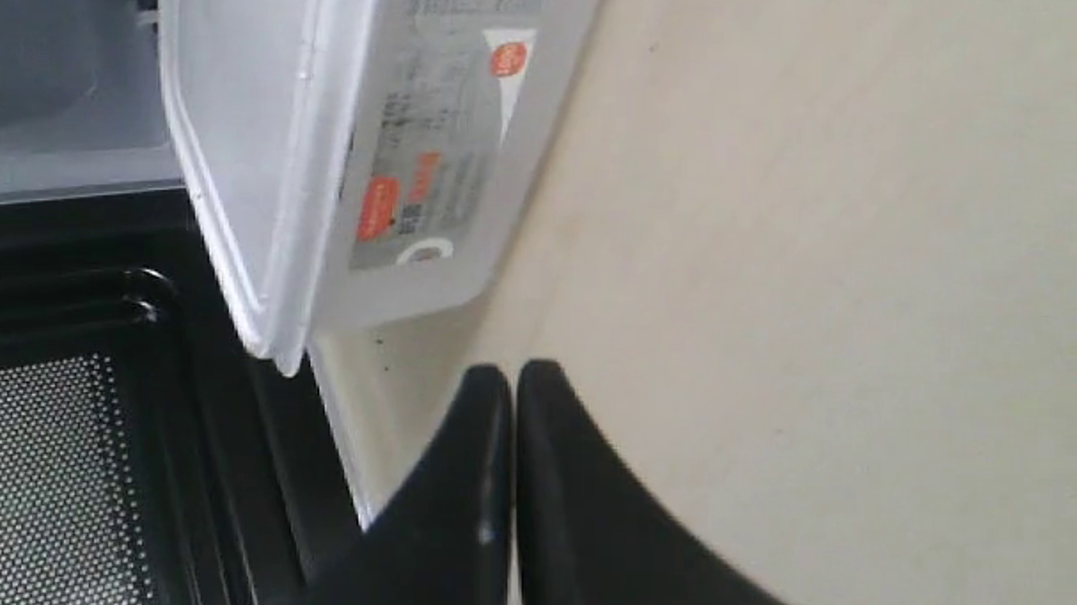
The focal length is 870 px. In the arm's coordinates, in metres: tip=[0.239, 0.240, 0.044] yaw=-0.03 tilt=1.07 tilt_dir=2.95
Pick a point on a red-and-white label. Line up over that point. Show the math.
Red-and-white label: at (508, 61)
Spot straight below the gripper: (809, 369)
Offset right in the picture ≈ -0.066 m
Offset up in the picture ≈ 0.047 m
Picture right, in the arm's axes = (cos(yaw), sin(yaw)) = (cos(-0.03), sin(-0.03)) = (1.000, -0.030)
Picture up, in the arm's axes = (-sin(yaw), cos(yaw)) = (0.030, 1.000)
Move = offset right * picture right + offset up * picture up = -0.066 * (1.000, -0.030) + 0.047 * (0.030, 1.000) = (-0.065, 0.049) m
New position = tip + move = (0.239, 0.240) + (-0.065, 0.049) = (0.174, 0.289) m
Length of the move = sqrt((-0.065)^2 + 0.049^2) = 0.081 m
Lined up before the move (within 0.02 m)? 0.081 >= 0.02, so no
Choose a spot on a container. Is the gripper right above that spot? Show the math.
Container: at (458, 34)
Spot straight below the gripper: (809, 369)
Offset right in the picture ≈ -0.062 m
Offset up in the picture ≈ 0.053 m
Picture right, in the arm's axes = (cos(yaw), sin(yaw)) = (cos(-0.03), sin(-0.03)) = (1.000, -0.030)
Picture up, in the arm's axes = (-sin(yaw), cos(yaw)) = (0.030, 1.000)
Move = offset right * picture right + offset up * picture up = -0.062 * (1.000, -0.030) + 0.053 * (0.030, 1.000) = (-0.060, 0.055) m
New position = tip + move = (0.239, 0.240) + (-0.060, 0.055) = (0.179, 0.295) m
Length of the move = sqrt((-0.060)^2 + 0.055^2) = 0.081 m
Lined up (within 0.02 m)? 0.081 >= 0.02, so no
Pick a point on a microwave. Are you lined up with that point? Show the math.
Microwave: at (34, 16)
Spot straight below the gripper: (809, 369)
Offset right in the picture ≈ -0.393 m
Offset up in the picture ≈ 0.047 m
Picture right, in the arm's axes = (cos(yaw), sin(yaw)) = (cos(-0.03), sin(-0.03)) = (1.000, -0.030)
Picture up, in the arm's axes = (-sin(yaw), cos(yaw)) = (0.030, 1.000)
Move = offset right * picture right + offset up * picture up = -0.393 * (1.000, -0.030) + 0.047 * (0.030, 1.000) = (-0.392, 0.059) m
New position = tip + move = (0.239, 0.240) + (-0.392, 0.059) = (-0.153, 0.299) m
Length of the move = sqrt((-0.392)^2 + 0.059^2) = 0.396 m
Lined up (within 0.02 m)? 0.396 >= 0.02, so no
